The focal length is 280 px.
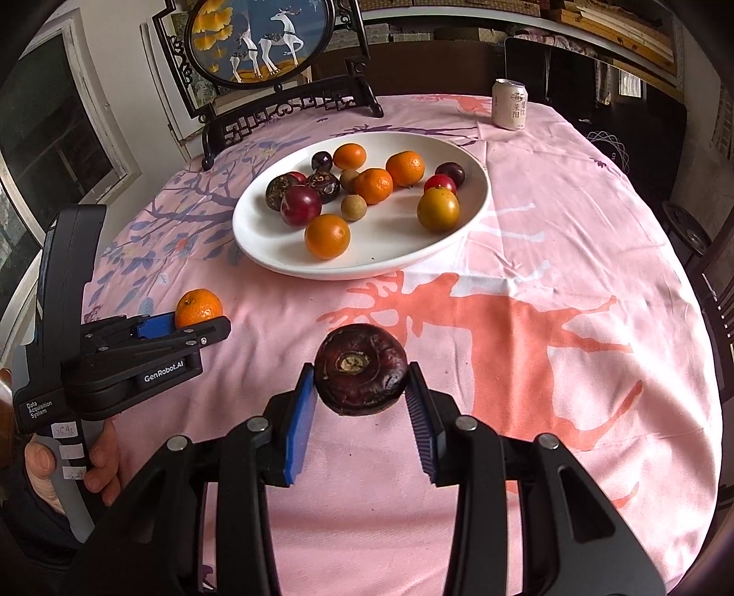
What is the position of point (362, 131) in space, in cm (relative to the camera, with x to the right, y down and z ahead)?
(-0.1, -28.5, 41.8)

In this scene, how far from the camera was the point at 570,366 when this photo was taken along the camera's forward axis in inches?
5.66

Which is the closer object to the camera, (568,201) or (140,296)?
(568,201)

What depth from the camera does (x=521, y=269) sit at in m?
0.199

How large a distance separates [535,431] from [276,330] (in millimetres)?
190

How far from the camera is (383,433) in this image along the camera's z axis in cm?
15.0

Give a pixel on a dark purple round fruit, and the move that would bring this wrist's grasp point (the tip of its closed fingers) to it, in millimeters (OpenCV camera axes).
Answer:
[360,374], offset (-2, -7, -21)

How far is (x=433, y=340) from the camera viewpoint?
0.180 m

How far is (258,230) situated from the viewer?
0.852ft

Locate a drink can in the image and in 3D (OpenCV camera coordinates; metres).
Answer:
[509,104], at (0.245, -0.326, 0.341)

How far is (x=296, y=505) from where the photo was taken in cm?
12.6

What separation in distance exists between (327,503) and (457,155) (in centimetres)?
33.1

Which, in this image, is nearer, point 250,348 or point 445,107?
point 250,348

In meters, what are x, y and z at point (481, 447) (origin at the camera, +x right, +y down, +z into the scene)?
(0.033, 0.041, 0.065)

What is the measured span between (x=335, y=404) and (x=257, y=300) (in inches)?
5.87

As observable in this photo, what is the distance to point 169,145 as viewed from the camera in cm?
105.2

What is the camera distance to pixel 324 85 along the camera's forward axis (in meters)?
0.464

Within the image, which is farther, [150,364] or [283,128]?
[283,128]

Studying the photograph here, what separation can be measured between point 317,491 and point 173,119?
1.664 meters

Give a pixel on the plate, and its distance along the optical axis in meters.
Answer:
[394,266], 0.180 meters
